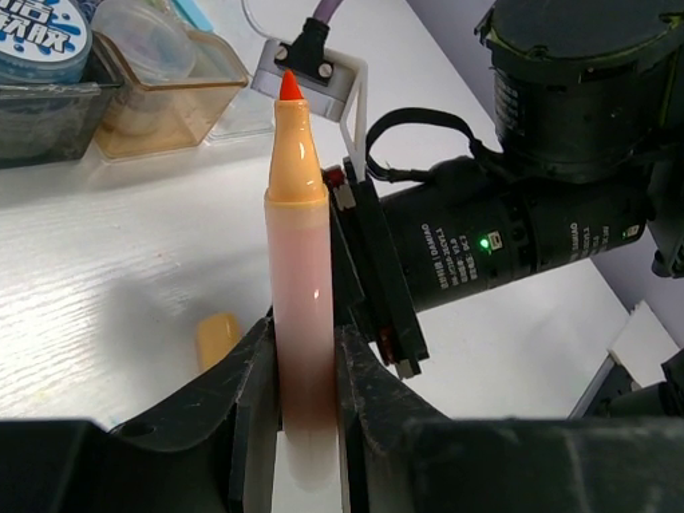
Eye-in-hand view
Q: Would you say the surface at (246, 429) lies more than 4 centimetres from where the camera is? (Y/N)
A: Y
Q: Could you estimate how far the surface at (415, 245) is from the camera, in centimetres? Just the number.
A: 22.2
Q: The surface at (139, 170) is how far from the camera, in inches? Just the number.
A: 12.7
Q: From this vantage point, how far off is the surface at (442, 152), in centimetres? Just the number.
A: 59.4
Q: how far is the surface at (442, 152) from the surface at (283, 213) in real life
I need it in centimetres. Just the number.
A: 51.0
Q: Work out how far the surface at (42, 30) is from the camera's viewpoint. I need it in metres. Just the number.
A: 0.236
